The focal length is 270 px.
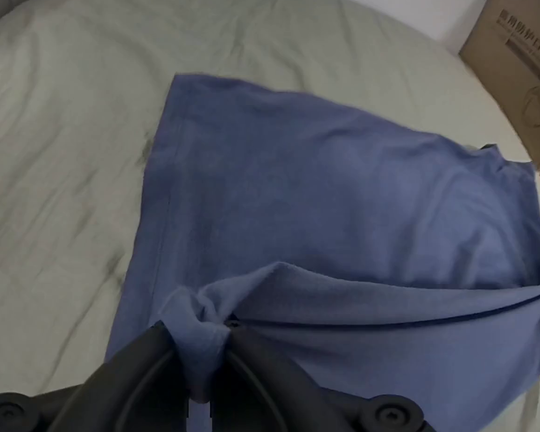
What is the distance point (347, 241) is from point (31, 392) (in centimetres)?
22.5

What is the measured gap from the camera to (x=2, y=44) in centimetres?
19.6

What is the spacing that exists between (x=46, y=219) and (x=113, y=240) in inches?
2.09

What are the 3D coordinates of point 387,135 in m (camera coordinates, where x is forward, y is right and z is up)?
(0.272, 0.133, 0.084)

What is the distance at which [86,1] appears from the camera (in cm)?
30.0

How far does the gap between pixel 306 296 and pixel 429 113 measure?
35.7cm

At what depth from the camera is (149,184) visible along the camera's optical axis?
0.542 feet

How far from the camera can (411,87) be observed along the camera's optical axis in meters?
0.38

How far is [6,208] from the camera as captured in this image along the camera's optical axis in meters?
0.12

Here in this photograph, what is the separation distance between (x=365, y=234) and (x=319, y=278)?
60 millimetres

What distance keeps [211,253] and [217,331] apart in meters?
0.08

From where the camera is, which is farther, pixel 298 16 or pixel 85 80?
pixel 298 16

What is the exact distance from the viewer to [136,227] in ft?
0.49

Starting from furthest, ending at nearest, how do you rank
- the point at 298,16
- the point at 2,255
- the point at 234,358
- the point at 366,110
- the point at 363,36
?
the point at 363,36
the point at 298,16
the point at 366,110
the point at 2,255
the point at 234,358

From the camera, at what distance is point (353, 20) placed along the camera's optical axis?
19.79 inches

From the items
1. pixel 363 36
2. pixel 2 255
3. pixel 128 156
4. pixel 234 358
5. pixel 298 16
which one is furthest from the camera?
pixel 363 36

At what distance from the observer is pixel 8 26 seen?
0.730 ft

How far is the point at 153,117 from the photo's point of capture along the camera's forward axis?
7.69 inches

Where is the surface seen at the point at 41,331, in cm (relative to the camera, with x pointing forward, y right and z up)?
(10.2, -12.3, -7.1)

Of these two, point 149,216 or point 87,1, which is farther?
point 87,1

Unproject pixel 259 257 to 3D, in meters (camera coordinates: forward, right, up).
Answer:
(0.166, -0.006, -0.026)

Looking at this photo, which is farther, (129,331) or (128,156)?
(128,156)

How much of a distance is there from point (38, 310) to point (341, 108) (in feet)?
1.05
